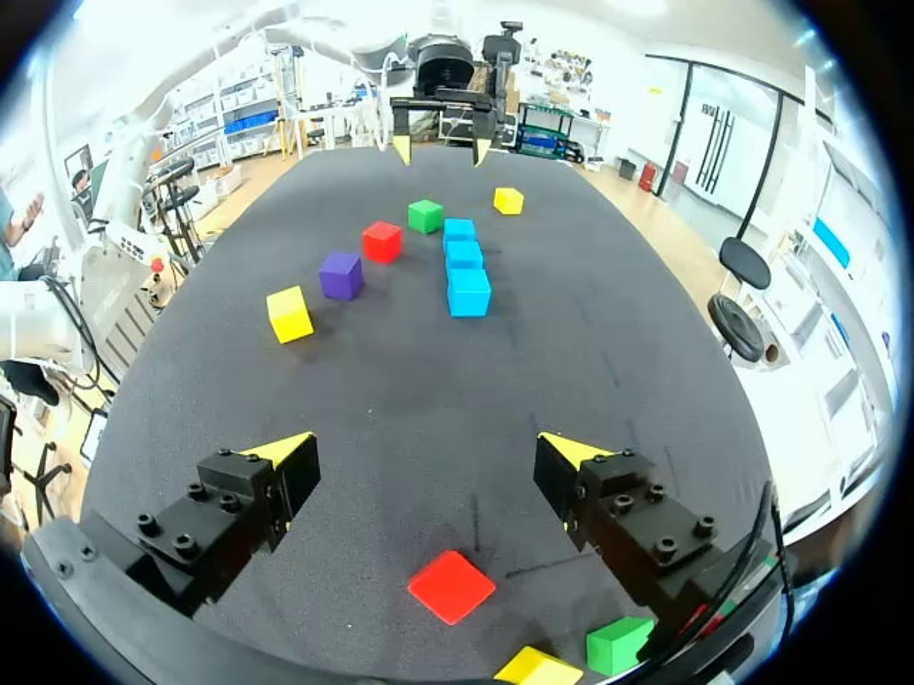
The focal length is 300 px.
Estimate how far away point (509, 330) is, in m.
0.251
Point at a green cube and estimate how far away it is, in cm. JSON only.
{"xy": [426, 214], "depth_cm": 32.9}
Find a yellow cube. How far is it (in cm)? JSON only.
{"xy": [287, 307], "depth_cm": 21.2}
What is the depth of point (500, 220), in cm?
38.5
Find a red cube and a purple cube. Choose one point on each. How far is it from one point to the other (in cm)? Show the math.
Red cube: pixel (382, 239), depth ≈ 28.2 cm
Purple cube: pixel (340, 270), depth ≈ 24.4 cm
Gap in the image plane ≈ 4.8 cm
Depth gap = 28.2 - 24.4 = 3.8 cm
Total distance = sqrt(gap in the image plane^2 + depth gap^2) = sqrt(4.8^2 + 3.8^2) = 6.1 cm
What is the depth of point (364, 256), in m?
0.312
